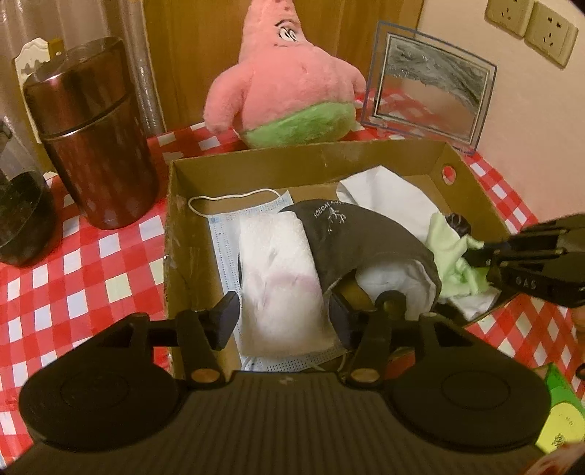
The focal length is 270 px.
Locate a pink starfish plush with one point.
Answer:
(285, 84)

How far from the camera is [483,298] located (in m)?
0.19

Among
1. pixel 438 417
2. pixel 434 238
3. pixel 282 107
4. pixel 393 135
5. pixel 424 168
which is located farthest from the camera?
pixel 393 135

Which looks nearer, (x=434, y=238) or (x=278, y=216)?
(x=278, y=216)

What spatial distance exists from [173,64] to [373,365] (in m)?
0.39

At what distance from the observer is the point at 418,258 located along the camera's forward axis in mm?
168

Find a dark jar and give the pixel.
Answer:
(22,216)

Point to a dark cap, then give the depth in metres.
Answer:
[366,234], 0.194 metres

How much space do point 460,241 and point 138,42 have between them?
1.422 feet

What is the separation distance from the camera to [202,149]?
35.0cm

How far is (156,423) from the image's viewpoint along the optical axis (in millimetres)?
41

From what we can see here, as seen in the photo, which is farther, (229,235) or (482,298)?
(229,235)

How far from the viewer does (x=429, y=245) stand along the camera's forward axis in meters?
0.22

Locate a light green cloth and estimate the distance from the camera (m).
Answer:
(453,252), 0.204 m

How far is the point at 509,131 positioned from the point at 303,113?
15.02 inches

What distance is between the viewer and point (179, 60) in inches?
11.65

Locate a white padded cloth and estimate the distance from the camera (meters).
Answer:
(282, 278), 0.156 meters

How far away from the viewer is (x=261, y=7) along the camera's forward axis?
25.4cm

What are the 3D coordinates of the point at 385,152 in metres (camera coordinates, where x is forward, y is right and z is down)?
(0.298, 0.118, -0.094)

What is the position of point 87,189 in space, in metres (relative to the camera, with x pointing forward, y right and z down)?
(0.222, -0.200, -0.042)

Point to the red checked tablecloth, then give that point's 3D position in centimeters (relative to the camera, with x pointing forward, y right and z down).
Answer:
[73, 263], at (23.9, -24.0, 3.6)

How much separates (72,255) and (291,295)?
0.877 feet

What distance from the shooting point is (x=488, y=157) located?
39.5cm
